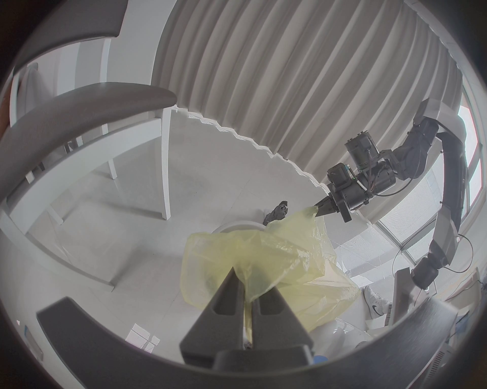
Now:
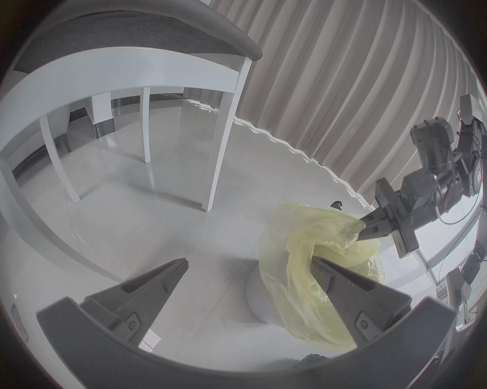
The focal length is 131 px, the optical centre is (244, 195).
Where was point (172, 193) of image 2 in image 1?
[137, 206]
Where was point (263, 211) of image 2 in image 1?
[218, 214]
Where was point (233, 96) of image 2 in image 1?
[161, 137]
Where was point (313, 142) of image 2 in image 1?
[276, 138]
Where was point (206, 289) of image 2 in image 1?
[169, 283]
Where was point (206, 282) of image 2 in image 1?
[169, 277]
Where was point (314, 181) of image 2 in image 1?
[274, 177]
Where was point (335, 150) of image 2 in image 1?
[298, 144]
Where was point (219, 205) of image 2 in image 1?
[177, 212]
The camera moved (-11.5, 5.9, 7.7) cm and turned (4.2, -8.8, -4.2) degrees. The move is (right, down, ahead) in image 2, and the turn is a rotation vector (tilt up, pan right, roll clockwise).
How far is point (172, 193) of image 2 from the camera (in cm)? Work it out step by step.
Same point in image 1: (137, 206)
Lens distortion: too large to triangulate
Estimated depth ≈ 43.5 cm
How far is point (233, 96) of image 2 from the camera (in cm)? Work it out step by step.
Same point in image 1: (161, 137)
Lens distortion: too large to triangulate
Estimated depth ≈ 20.6 cm
